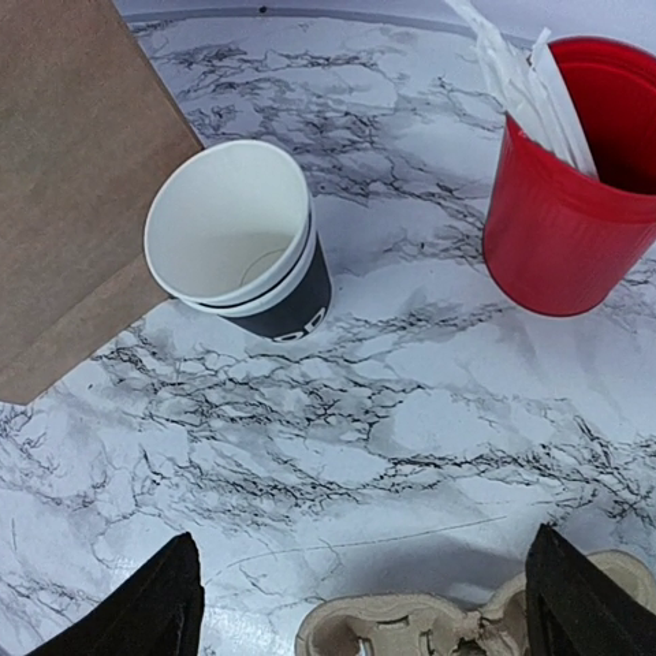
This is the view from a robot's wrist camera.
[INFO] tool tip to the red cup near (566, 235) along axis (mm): 145
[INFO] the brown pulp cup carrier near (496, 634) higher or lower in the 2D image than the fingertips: lower
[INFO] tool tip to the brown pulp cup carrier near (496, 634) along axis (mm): 56
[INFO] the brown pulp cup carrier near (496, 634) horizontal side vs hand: right
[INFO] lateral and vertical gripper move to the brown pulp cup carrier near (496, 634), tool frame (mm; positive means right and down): (76, 162)
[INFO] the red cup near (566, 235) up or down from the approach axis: up
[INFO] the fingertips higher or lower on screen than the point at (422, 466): lower
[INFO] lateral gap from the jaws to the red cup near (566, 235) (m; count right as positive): 0.100
